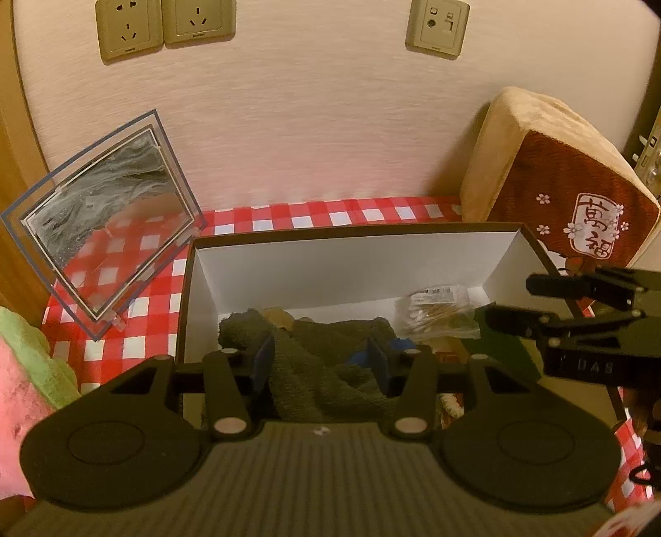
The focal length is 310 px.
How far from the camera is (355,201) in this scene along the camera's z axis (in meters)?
0.47

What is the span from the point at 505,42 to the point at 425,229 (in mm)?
351

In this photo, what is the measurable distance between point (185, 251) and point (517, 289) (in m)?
0.42

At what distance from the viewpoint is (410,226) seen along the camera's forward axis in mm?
270

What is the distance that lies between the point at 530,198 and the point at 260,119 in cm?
33.9

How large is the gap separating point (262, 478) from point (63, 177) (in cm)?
32.5

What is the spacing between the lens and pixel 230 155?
1.287 ft

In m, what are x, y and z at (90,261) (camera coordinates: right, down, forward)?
(-0.244, -0.001, 0.261)

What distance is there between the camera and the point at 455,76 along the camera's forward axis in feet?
1.16

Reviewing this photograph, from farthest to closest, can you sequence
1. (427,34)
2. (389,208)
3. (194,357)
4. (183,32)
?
(389,208), (427,34), (183,32), (194,357)

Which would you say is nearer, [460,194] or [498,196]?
[498,196]

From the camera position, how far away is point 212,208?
444mm

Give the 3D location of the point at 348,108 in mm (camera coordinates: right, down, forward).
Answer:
(38, -205, 376)

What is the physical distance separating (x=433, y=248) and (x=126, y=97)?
1.332ft

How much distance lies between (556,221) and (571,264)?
0.07 metres

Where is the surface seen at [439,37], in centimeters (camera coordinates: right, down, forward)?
(15.7, -29.7, 30.5)

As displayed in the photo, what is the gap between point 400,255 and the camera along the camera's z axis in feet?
0.97

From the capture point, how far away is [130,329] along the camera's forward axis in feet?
0.97

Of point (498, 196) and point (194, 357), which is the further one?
point (498, 196)

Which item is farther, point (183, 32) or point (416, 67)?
point (416, 67)

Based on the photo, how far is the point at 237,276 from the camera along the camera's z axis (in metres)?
0.28

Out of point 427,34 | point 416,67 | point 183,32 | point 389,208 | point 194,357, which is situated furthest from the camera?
point 389,208

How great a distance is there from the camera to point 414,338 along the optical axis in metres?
0.30
